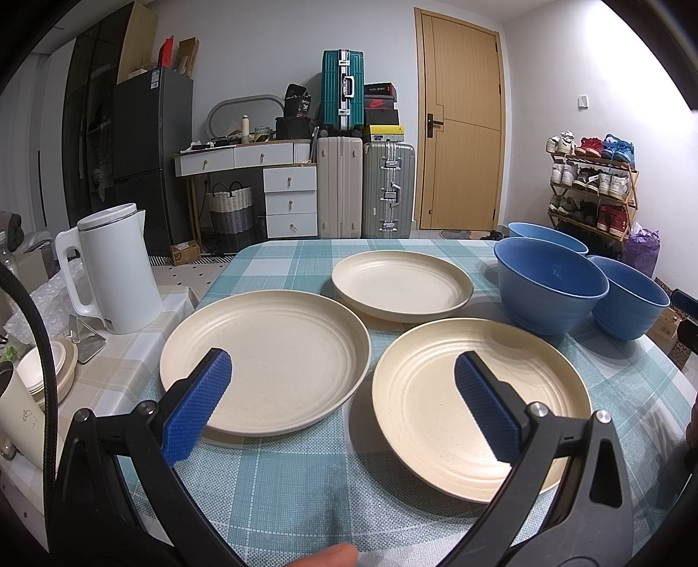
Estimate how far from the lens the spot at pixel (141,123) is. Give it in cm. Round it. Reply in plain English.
The camera sees the spot at pixel (141,123) at a depth of 147 cm.

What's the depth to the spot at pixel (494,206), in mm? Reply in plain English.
Relative to the camera, the spot at pixel (494,206) sits at a depth of 2739 mm.

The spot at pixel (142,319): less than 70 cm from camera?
yes

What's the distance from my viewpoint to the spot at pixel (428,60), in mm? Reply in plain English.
The camera is separated from the spot at pixel (428,60) by 2048 mm.

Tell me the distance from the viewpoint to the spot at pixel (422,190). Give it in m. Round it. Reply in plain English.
The spot at pixel (422,190) lies at roughly 2.64 m from the camera.

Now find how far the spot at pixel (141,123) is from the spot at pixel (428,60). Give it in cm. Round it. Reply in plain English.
The Euclidean distance from the spot at pixel (428,60) to the spot at pixel (141,123) measures 281 cm.

